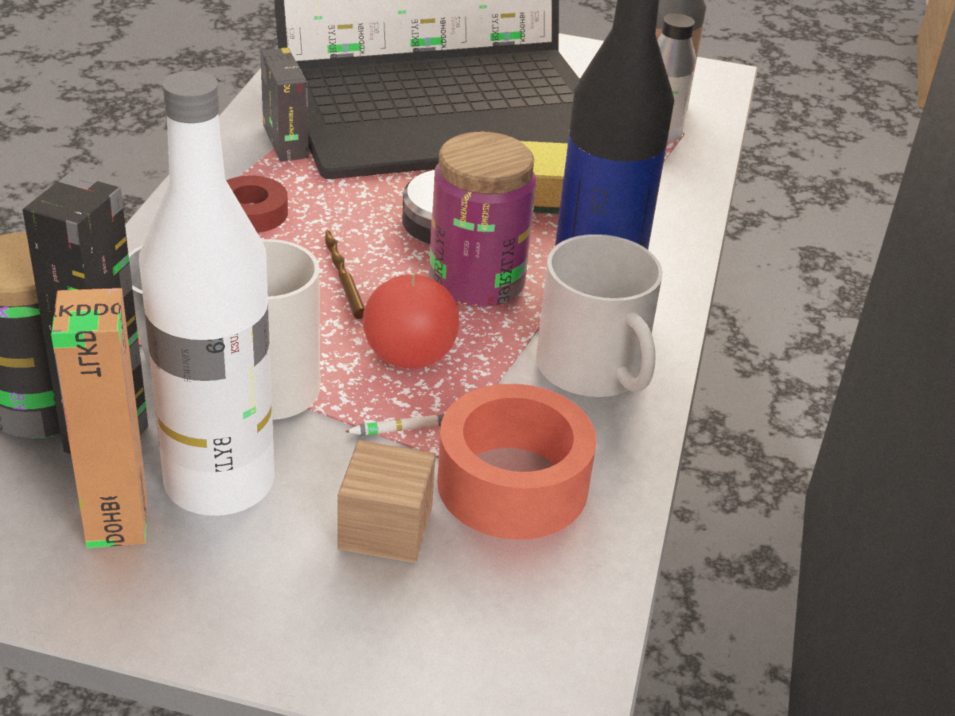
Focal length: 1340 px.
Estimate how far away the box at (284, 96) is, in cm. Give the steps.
Actual span ≈ 10.5 cm
Endpoints: (283, 48), (287, 160)
Apparent span = √((287 - 283)² + (160 - 48)²) = 112 px
Distance from the camera = focal length · actual span / apparent span = 1340 · 10.5 / 112 = 125.6 cm
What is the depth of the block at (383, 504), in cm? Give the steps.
Actual span ≈ 7.2 cm
Endpoints: (375, 555), (393, 446)
Apparent span = √((393 - 375)² + (555 - 446)²) = 110 px
Distance from the camera = focal length · actual span / apparent span = 1340 · 7.2 / 110 = 87.7 cm
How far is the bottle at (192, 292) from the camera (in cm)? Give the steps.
Actual span ≈ 7.4 cm
Endpoints: (142, 295), (267, 290)
Apparent span = √((267 - 142)² + (295 - 290)²) = 125 px
Distance from the camera = focal length · actual span / apparent span = 1340 · 7.4 / 125 = 79.3 cm
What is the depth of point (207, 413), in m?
0.85
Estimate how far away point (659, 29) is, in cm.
132.9
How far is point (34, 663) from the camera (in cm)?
81.6
